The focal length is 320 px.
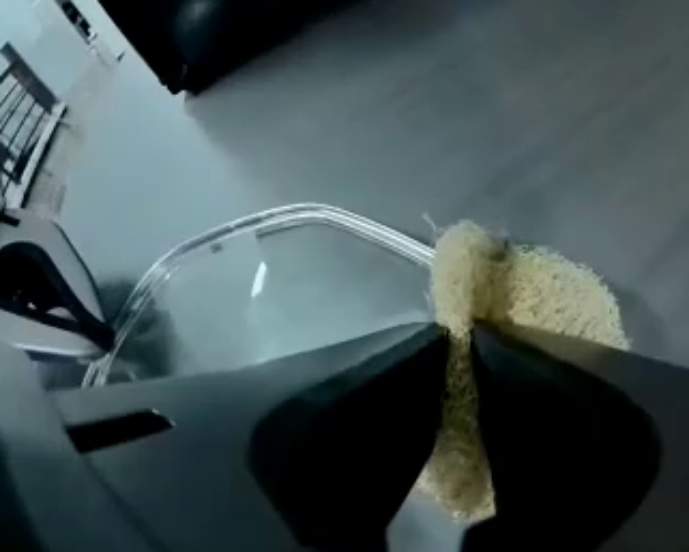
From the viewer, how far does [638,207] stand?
109mm

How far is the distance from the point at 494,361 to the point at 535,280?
3.3 cm

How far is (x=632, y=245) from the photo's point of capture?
108 millimetres

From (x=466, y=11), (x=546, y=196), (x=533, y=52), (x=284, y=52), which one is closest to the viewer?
(x=546, y=196)

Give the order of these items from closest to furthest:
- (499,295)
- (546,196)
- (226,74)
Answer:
(499,295) → (546,196) → (226,74)

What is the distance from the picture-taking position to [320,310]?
174 mm

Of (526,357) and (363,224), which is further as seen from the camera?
(363,224)

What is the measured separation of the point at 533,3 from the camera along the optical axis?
177 millimetres

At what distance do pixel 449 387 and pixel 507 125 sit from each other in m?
0.143

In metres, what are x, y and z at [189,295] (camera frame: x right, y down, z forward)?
(-0.099, 0.016, 0.222)

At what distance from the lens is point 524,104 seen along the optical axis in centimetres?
15.4

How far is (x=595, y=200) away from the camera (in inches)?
4.75

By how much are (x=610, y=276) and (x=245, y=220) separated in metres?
0.203

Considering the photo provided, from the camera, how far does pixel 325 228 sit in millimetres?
189

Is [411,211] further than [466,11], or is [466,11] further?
[466,11]

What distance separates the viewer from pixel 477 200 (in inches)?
5.97

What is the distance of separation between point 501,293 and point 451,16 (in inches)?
10.12

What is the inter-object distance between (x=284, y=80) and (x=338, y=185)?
153mm

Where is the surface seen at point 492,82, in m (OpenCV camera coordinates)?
(0.092, -0.125, 0.170)

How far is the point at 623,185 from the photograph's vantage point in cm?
11.4

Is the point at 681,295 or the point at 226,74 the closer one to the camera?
the point at 681,295

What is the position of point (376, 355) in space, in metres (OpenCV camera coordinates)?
(0.008, 0.021, 0.090)

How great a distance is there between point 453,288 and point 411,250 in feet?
0.131
